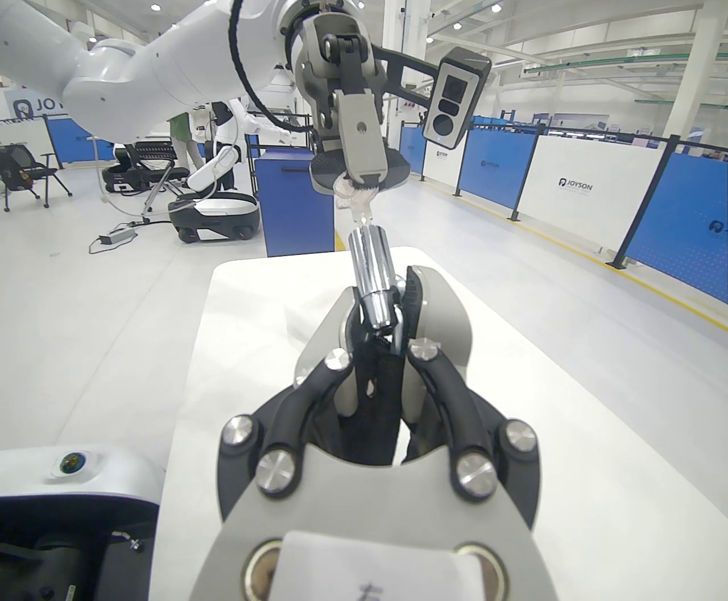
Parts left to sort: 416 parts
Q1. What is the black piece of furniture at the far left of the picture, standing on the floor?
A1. It is a black office-style chair.

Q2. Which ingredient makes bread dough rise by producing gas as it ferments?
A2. Yeast

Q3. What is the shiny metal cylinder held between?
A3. It is held between the jaws of the gripper in the foreground.

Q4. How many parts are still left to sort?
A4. 416 parts

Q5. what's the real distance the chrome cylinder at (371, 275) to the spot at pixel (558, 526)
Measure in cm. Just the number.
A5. 36.1

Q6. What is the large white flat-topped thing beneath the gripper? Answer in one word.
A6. Table

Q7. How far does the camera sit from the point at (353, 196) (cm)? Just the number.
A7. 14.3

